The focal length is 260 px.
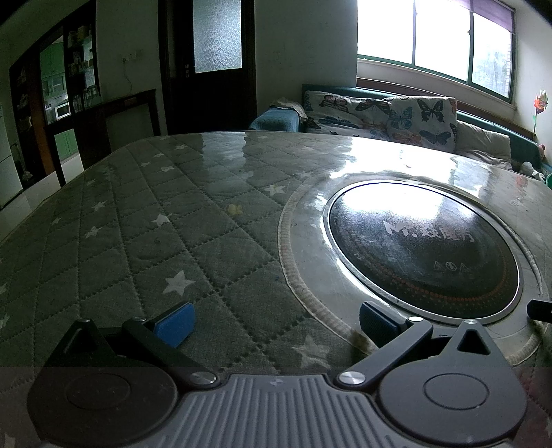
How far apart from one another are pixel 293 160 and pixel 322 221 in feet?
0.587

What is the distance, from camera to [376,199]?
29.7cm

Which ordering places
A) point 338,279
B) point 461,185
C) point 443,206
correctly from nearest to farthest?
point 338,279, point 443,206, point 461,185

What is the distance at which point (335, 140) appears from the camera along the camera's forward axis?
49.1 cm

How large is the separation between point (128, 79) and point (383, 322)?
9.275 ft

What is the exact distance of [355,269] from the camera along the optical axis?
20.5 centimetres

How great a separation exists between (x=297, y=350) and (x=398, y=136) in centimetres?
186.2

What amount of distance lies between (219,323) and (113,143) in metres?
3.000

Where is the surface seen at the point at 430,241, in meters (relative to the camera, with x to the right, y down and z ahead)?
(0.158, -0.002, 0.231)

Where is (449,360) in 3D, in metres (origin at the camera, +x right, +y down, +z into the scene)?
(0.055, 0.038, 0.063)

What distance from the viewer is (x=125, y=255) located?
219mm

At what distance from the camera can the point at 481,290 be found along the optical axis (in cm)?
17.2

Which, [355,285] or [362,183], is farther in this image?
[362,183]

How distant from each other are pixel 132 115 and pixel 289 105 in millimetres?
1661

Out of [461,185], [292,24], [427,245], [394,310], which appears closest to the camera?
[394,310]

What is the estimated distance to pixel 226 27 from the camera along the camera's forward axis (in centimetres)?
178.0

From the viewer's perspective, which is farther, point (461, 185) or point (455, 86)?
point (455, 86)

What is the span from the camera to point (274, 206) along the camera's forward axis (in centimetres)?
28.4

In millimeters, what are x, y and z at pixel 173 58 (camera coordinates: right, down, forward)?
(-972, -1750, 1821)

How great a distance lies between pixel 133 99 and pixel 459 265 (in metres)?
2.367

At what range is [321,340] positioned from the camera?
0.152 m

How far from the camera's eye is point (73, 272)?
198 mm

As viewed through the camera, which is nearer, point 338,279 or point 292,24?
point 338,279
